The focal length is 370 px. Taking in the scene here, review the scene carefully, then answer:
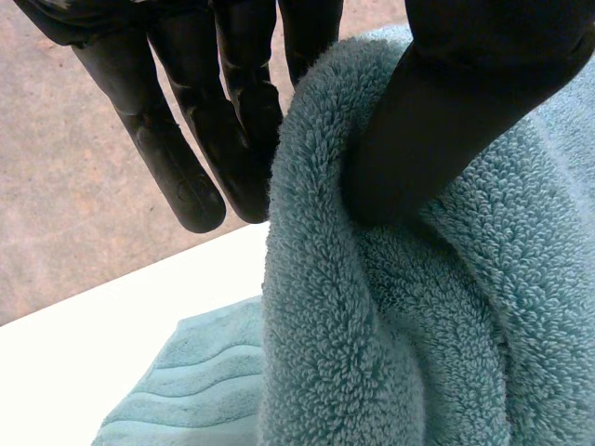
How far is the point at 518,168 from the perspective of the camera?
0.252ft

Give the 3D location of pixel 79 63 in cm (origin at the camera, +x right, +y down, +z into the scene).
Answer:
(-36.7, -27.3, 60.6)

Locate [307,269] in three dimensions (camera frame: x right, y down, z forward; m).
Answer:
(0.002, 0.009, 0.076)

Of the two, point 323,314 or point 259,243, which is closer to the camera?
point 323,314

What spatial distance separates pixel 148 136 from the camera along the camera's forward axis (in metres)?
0.12

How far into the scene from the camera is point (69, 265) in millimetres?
663

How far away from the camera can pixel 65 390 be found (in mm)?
377

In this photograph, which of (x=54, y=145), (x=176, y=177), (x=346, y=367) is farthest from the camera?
(x=54, y=145)

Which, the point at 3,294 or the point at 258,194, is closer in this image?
the point at 258,194

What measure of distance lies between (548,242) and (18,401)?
0.50 meters

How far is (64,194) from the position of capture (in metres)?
0.64

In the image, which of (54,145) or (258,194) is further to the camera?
(54,145)

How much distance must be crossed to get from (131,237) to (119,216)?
0.05 meters

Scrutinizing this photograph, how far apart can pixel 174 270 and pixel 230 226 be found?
15.4cm

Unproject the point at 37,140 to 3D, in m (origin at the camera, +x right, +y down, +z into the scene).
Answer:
(-0.438, -0.144, 0.608)

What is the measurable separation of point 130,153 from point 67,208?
0.15 metres

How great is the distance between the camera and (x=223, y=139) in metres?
0.13

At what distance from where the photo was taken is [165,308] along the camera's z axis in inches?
20.05

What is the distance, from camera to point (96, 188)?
0.65 metres

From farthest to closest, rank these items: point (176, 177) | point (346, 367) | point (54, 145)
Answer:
1. point (54, 145)
2. point (176, 177)
3. point (346, 367)

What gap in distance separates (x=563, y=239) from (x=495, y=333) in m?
0.03

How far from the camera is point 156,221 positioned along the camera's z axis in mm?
698

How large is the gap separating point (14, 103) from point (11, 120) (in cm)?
2.7
